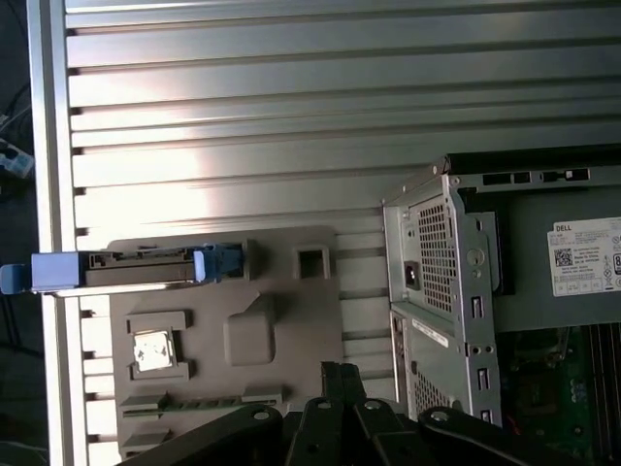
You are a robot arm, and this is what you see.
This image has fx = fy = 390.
Q1. What is the depth separation between the surface at (200,365) and the surface at (15,251), the farther of the two, in m? Roughly is fine. Answer in JSON.
A1. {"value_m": 0.79}

Q2. The grey fixture plate at (292,389): more than 0.2m from the lens or not? Answer in JSON.
A2. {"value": true}

Q3. Which of these is closer to the viewer: the surface at (316,334) or the surface at (453,244)? Answer in JSON.
A3. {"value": "surface at (453,244)"}

